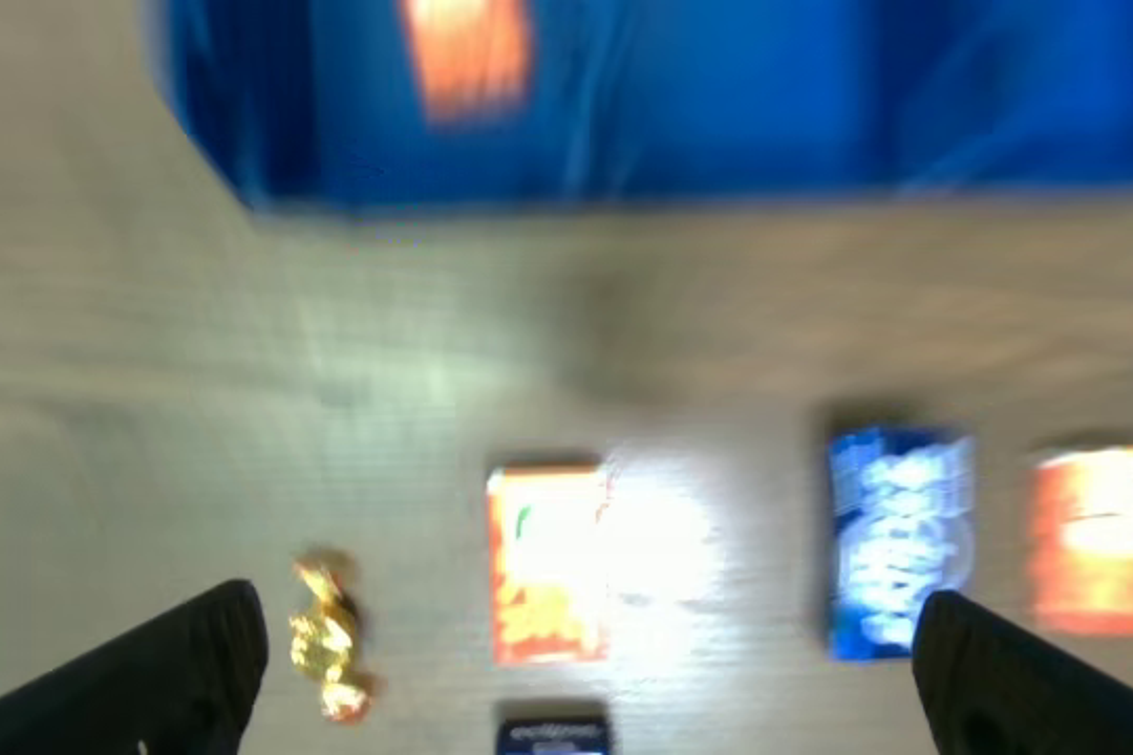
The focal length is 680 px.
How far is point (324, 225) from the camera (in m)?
0.235
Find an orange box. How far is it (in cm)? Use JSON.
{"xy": [468, 49], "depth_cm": 23.4}
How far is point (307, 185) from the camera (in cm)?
23.2
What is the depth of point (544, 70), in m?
0.237
